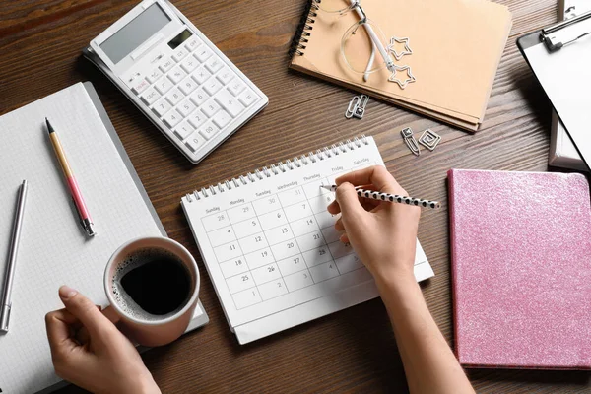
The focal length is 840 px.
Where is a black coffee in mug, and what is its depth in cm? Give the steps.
Pixel: (152, 284)
Endpoints: (113, 285), (190, 283)
Span in the image = sqrt((190 - 113)^2 + (285 - 283)^2) = 77 px
True span ≈ 7.1 cm
Depth = focal length * true span / span in the image = 840 * 7.1 / 77 = 77.5 cm
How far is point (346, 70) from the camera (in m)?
0.923
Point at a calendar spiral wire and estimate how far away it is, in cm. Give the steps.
Pixel: (278, 167)
Endpoints: (185, 197), (366, 140)
Span in the image = sqrt((366 - 185)^2 + (197 - 140)^2) = 190 px
True span ≈ 20.2 cm
Depth = focal length * true span / span in the image = 840 * 20.2 / 190 = 89.3 cm
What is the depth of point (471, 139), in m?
0.922
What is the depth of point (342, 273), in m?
0.867
